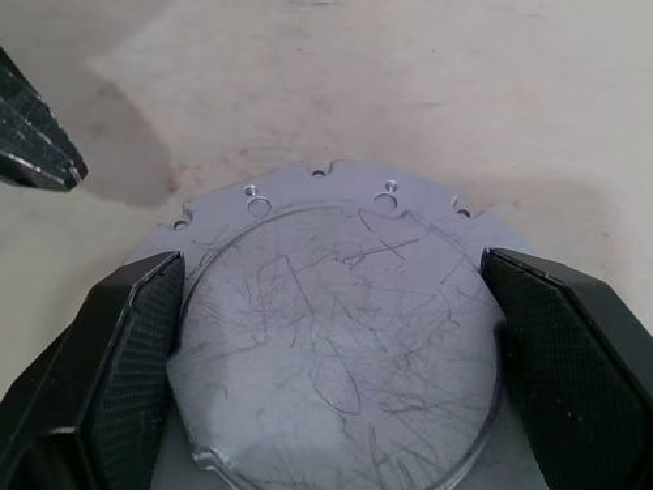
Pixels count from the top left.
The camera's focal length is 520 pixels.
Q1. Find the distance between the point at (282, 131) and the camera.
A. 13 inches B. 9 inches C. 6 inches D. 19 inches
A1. C

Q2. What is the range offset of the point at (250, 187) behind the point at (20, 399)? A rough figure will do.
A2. 2 inches

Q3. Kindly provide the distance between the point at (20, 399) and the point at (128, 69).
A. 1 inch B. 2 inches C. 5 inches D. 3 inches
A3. C

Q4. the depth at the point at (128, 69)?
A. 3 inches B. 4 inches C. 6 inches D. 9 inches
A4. C

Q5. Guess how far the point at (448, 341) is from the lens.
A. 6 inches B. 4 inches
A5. B

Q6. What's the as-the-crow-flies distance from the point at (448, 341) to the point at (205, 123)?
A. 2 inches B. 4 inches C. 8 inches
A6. B

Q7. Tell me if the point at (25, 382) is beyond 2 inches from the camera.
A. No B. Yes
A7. B

